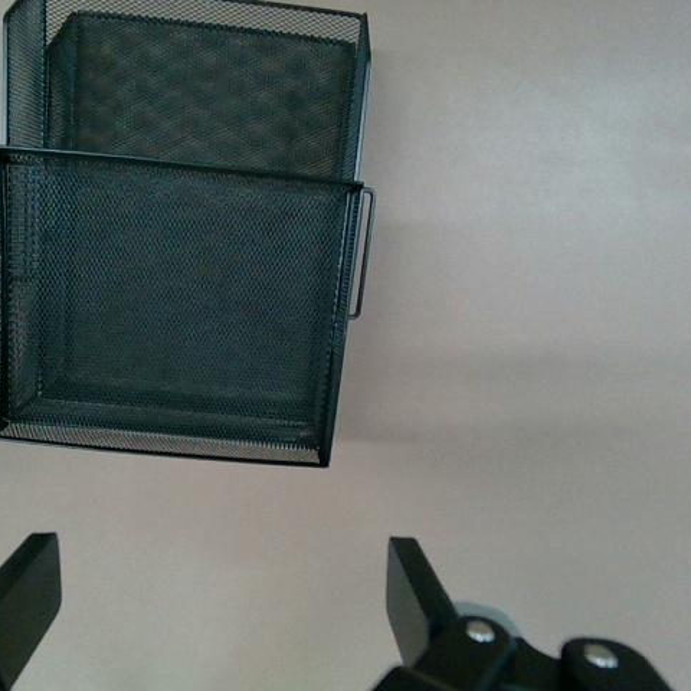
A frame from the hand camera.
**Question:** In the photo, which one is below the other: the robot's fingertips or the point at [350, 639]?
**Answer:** In the photo, the point at [350, 639] is below the robot's fingertips.

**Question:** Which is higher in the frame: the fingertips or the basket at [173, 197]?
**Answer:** The basket at [173, 197] is higher in the frame.

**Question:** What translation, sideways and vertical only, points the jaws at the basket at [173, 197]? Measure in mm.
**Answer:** The lateral and vertical move bringing the gripper in line with the basket is 51 mm to the left and 137 mm up.

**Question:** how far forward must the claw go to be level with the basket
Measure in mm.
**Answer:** Measured along the approach axis, the fingertips are short of the basket by 241 mm.

